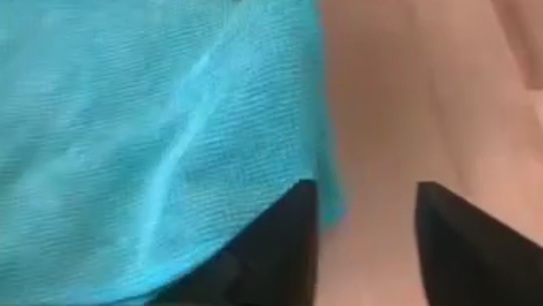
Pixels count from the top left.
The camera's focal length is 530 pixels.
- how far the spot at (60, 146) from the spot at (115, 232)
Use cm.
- approx 3.5cm
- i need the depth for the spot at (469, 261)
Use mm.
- Roughly 73mm.
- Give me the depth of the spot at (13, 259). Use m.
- Looks like 0.170m.
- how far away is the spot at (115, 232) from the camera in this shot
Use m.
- It's 0.176m away.
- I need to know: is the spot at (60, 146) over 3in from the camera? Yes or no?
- Yes.
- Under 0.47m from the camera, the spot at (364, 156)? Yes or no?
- Yes.
